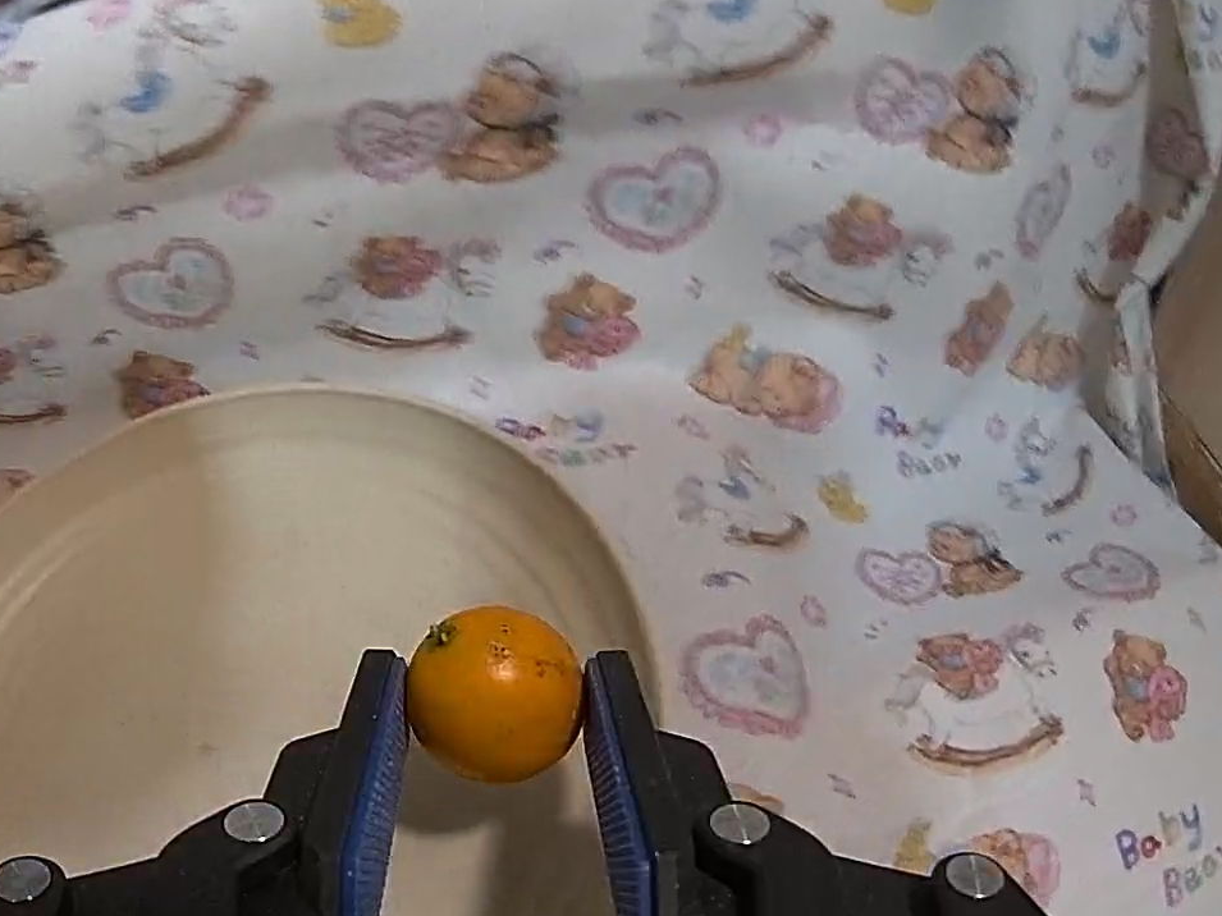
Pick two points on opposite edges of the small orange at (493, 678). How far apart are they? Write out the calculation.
Physical size ~ 2.7 cm
Edge pixels: (493, 605), (493, 782)
Size in pixels = 782 - 605 = 177 px
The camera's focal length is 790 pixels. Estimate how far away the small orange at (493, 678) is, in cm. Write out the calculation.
Distance from the camera = focal length * physical size / size in pixels = 790 * 2.7 / 177 = 12.1 cm
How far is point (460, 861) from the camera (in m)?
0.140
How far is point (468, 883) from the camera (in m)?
0.136
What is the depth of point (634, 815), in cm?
8.3
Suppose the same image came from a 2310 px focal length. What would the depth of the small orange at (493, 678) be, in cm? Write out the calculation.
Distance from the camera = focal length * physical size / size in pixels = 2310 * 2.7 / 177 = 35.2 cm
